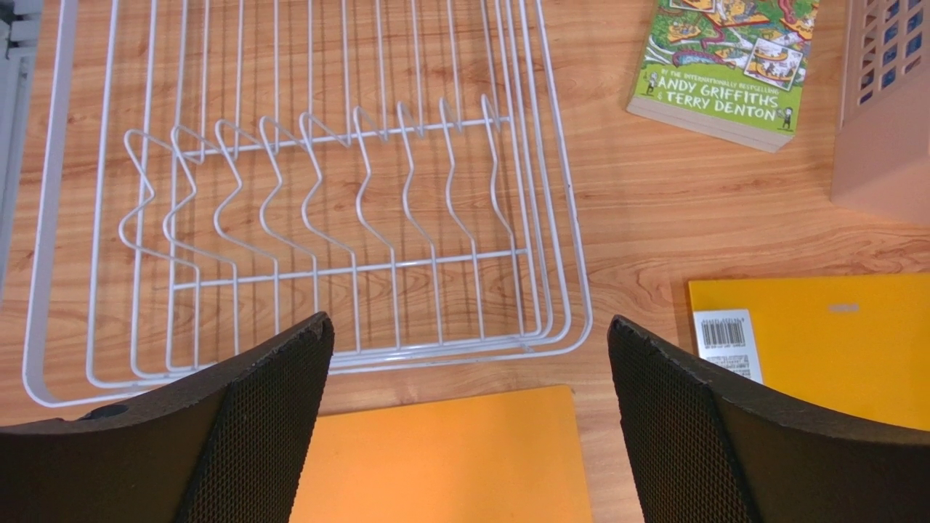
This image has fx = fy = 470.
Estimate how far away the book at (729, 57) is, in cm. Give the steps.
Real size ~ 13.2 cm
Opposite edges: (648, 35), (805, 79)
Size in pixels = sqrt((805 - 648)**2 + (79 - 35)**2) = 163 px
Distance = focal length * real size / size in pixels = 470 * 13.2 / 163 = 38.1 cm
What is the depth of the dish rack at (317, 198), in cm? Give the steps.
Real size ~ 46.1 cm
Opposite edges: (17, 207), (565, 151)
Size in pixels = sqrt((565 - 17)**2 + (207 - 151)**2) = 551 px
Distance = focal length * real size / size in pixels = 470 * 46.1 / 551 = 39.3 cm
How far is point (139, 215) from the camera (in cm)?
35.3
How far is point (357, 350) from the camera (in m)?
0.359
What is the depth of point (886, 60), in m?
0.364
